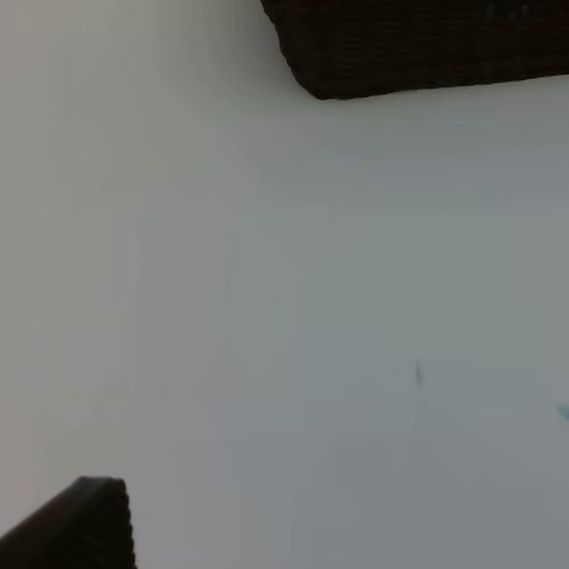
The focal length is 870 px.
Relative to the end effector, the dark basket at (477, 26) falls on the right.
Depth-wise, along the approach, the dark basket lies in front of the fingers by 0.430 m.
